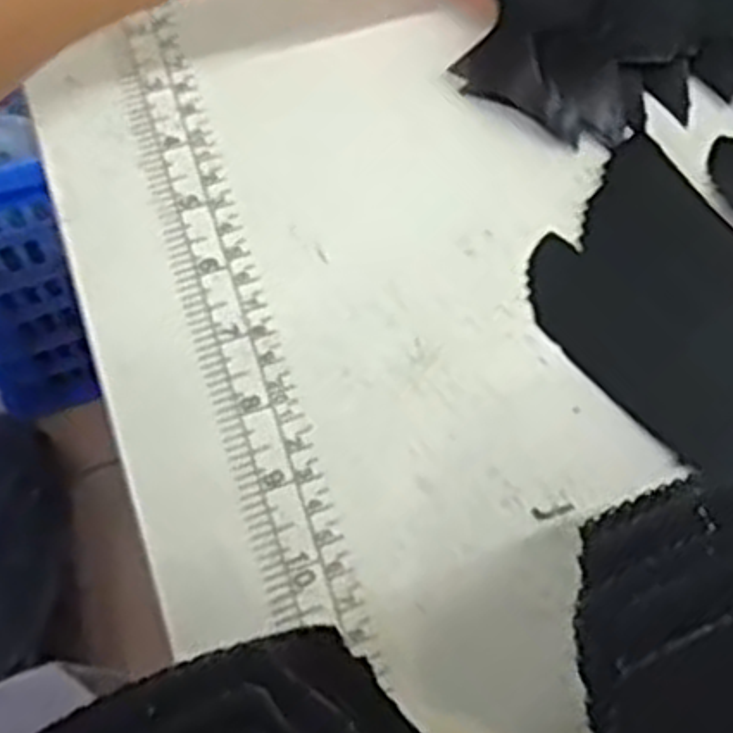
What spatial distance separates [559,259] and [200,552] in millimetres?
147

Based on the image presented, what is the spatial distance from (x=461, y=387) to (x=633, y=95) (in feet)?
0.42

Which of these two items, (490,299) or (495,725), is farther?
(490,299)

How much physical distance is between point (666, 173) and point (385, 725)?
0.664 ft

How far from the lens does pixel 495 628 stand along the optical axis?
0.35 meters

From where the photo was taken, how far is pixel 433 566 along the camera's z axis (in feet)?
1.16

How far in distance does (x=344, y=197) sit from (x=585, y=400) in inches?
4.23

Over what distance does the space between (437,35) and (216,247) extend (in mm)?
114

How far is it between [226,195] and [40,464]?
0.75 m

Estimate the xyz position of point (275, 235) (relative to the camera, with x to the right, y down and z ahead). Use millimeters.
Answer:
(-31, -44, 398)

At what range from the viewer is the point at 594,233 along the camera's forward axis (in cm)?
39.1

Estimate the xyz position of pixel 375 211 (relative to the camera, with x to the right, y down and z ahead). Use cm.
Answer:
(0.3, -5.3, 40.1)

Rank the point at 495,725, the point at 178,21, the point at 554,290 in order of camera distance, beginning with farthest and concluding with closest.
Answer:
the point at 178,21 > the point at 554,290 > the point at 495,725

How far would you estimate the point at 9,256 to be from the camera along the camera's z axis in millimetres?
912

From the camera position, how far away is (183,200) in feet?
1.31

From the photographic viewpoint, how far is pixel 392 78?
0.42 m

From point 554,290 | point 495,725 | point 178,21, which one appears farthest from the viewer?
point 178,21

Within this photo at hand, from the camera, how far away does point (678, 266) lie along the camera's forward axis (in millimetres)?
380

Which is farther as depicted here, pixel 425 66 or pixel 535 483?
pixel 425 66

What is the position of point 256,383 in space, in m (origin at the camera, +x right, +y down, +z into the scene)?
(-0.034, 0.005, 0.376)

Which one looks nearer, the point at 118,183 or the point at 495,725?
the point at 495,725

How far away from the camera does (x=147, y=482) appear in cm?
35.9

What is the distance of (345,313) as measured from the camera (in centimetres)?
38.6
